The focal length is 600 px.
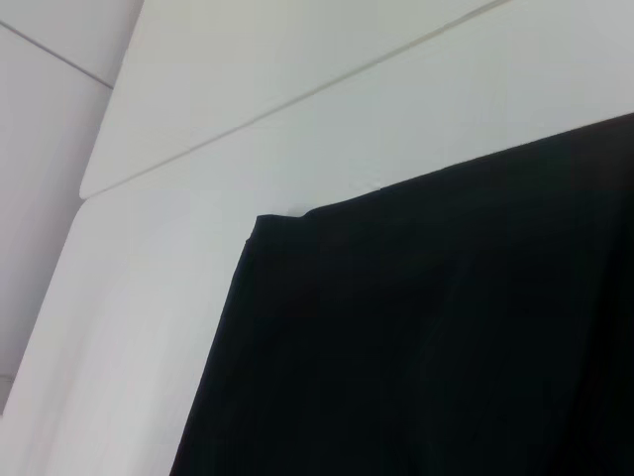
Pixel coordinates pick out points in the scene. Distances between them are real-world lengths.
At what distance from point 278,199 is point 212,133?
5.88 inches

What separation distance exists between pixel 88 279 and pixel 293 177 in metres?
0.302

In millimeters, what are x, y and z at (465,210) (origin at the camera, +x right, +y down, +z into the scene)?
(67, -14, 282)

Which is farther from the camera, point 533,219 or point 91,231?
point 91,231

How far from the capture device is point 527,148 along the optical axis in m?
0.271

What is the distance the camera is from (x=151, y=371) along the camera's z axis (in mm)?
441

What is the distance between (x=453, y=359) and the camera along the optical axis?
0.842 ft

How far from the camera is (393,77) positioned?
1.207 ft

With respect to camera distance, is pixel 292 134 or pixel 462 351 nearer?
pixel 462 351

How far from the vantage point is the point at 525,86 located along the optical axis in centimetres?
28.9

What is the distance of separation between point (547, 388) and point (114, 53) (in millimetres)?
774

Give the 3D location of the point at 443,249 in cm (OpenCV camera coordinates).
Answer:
(5.7, 0.5, 28.3)

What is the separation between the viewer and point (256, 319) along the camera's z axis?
1.193 feet

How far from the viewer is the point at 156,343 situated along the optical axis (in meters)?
0.452

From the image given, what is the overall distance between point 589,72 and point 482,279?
4.03 inches

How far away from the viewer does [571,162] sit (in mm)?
252

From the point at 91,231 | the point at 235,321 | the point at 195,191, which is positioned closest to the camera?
the point at 235,321

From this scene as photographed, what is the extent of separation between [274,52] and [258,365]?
272mm

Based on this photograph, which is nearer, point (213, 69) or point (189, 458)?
point (189, 458)

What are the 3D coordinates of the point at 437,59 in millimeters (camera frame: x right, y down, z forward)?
(65, -103, 345)

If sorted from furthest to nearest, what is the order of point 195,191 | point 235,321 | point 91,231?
point 91,231
point 195,191
point 235,321

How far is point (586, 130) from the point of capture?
9.92 inches

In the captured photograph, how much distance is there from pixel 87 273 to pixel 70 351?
0.084 metres
